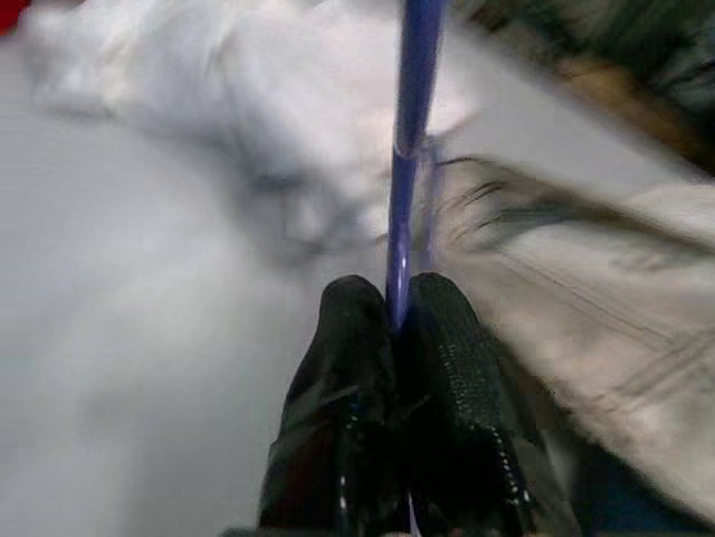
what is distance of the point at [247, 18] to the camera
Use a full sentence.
In camera coordinates, the point at [247, 18] has a depth of 26.6 cm.
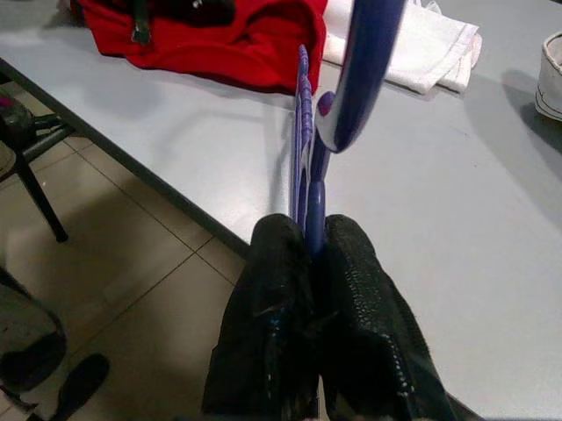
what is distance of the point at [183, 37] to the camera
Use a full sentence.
In camera coordinates, the point at [183, 37] has a depth of 27.0 cm.
